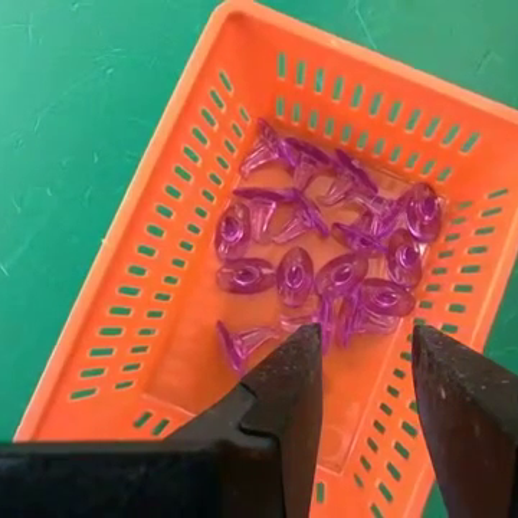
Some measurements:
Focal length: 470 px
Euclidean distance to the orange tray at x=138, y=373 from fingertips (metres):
0.108
